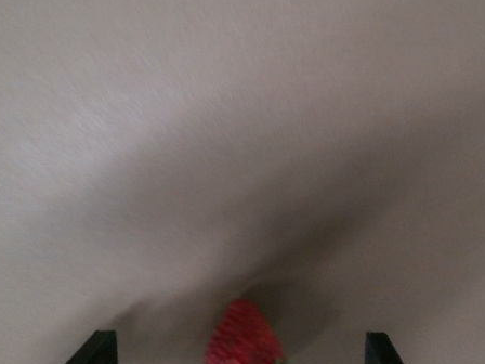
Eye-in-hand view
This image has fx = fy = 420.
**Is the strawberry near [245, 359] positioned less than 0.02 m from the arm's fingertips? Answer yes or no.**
Yes

